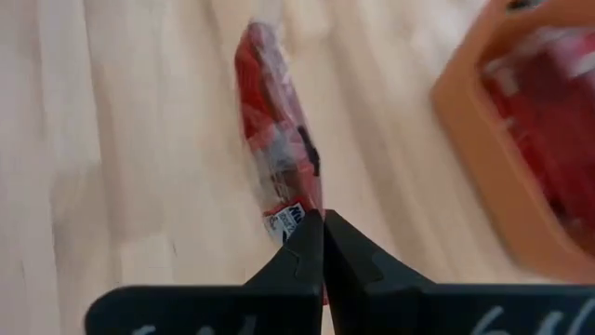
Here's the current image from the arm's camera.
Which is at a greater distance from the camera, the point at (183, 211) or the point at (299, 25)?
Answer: the point at (299, 25)
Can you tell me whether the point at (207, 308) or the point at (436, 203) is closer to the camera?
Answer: the point at (207, 308)
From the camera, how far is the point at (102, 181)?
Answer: 27.2 cm
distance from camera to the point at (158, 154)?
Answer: 28.7 cm
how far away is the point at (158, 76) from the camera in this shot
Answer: 31.2 cm
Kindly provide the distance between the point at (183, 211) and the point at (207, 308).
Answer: 25.6 cm
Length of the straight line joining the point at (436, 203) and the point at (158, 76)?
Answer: 31.5 cm
